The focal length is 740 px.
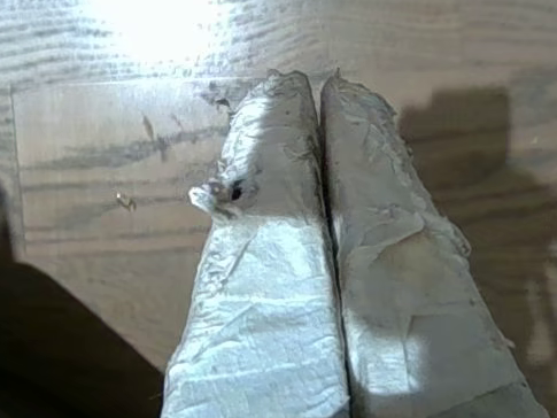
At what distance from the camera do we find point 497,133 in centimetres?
54.1

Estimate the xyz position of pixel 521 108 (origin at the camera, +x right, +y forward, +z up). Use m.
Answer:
(0.175, 0.536, 0.072)

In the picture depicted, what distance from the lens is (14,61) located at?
53.0 centimetres

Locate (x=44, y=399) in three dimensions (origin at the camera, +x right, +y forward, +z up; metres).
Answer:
(-0.182, 0.585, -0.148)

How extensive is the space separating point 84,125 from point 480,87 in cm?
28.9

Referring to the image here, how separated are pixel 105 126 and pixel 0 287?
150 millimetres

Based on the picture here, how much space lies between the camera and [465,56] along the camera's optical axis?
528mm

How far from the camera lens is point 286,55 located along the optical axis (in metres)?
0.528

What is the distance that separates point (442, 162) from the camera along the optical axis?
54.6 centimetres

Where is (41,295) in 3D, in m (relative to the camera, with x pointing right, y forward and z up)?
(-0.181, 0.570, -0.066)

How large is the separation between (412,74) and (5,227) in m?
0.324

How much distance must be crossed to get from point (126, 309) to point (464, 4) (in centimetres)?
33.6

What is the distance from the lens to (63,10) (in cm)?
52.2

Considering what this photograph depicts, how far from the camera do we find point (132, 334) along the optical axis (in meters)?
0.577

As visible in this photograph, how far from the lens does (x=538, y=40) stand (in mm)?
525

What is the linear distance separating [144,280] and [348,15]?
0.249m

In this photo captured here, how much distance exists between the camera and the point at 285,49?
1.729ft

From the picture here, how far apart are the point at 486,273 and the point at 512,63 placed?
6.16 inches
